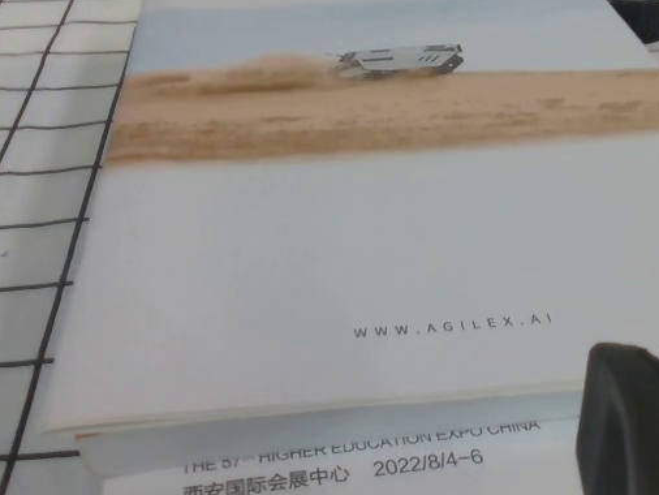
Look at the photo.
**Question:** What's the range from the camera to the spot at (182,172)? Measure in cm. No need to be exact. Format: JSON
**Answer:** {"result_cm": 27}

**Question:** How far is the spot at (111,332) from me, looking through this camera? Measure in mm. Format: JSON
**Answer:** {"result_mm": 214}

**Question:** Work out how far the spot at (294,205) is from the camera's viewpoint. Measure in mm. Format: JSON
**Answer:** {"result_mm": 251}

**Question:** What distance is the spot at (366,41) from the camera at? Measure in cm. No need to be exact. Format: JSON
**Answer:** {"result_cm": 33}

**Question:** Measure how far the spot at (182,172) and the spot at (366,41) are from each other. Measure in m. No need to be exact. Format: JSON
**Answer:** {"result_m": 0.11}

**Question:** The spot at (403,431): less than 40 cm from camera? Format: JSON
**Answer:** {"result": true}

